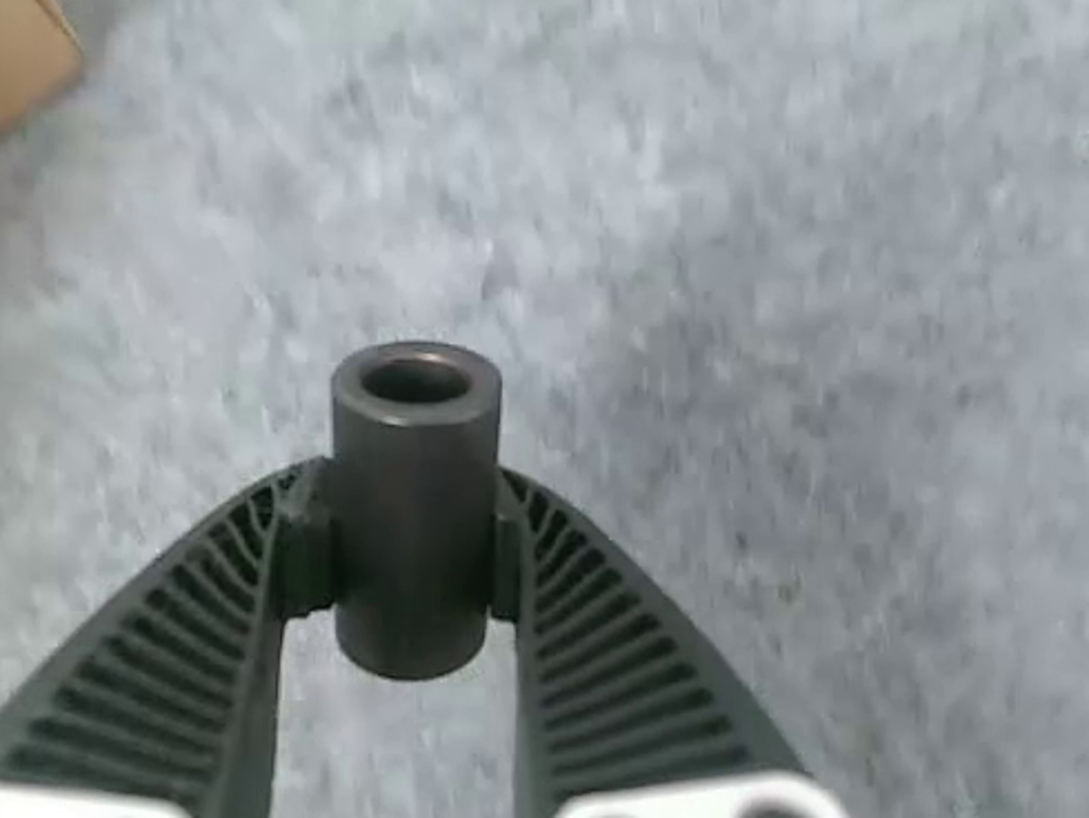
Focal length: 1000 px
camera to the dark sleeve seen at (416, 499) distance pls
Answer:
Roughly 11.3 cm.
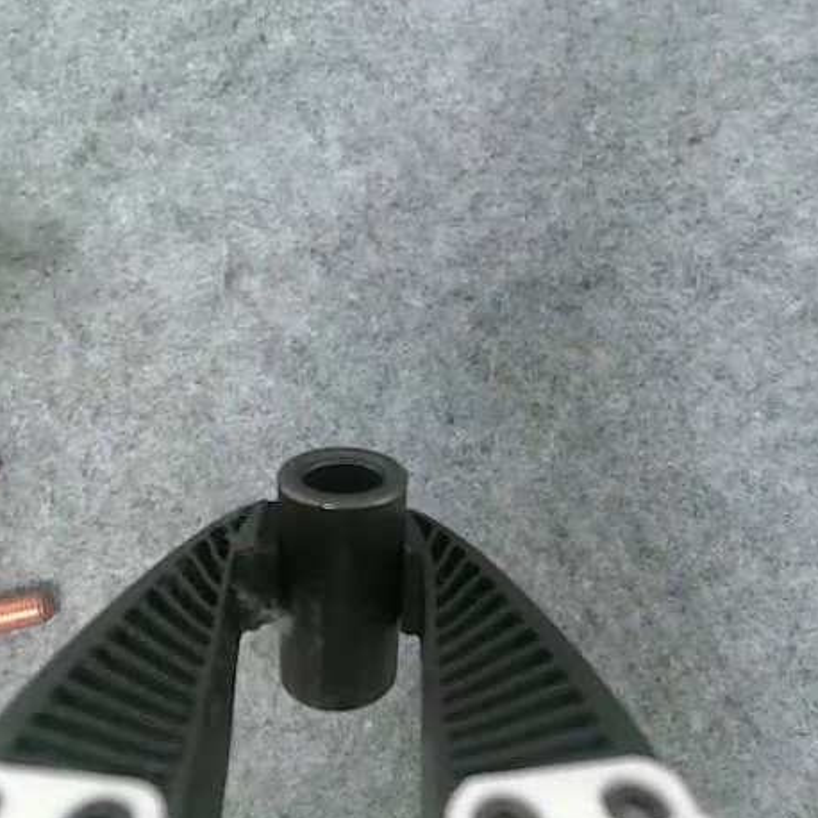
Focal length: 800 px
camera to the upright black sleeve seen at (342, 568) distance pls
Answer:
Roughly 11.9 cm.
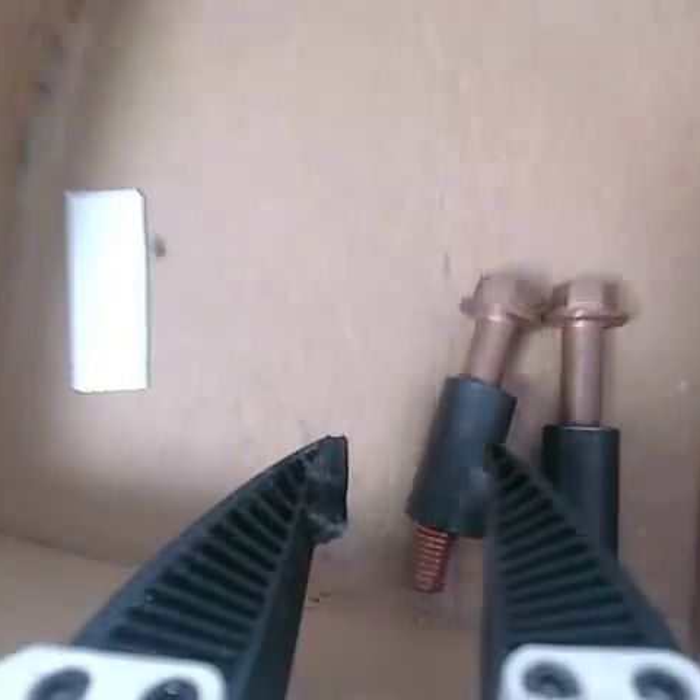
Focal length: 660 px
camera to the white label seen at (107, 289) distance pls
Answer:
Roughly 16.7 cm.
